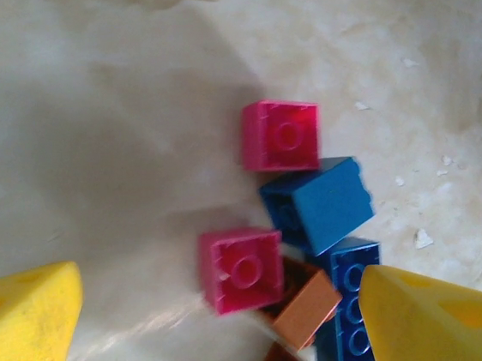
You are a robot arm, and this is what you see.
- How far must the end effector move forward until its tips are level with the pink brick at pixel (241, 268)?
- 4.3 cm.
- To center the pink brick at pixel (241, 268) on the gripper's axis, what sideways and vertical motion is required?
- 0.9 cm to the right; 3.7 cm down.
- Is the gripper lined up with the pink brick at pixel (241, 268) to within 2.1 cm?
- Nope.
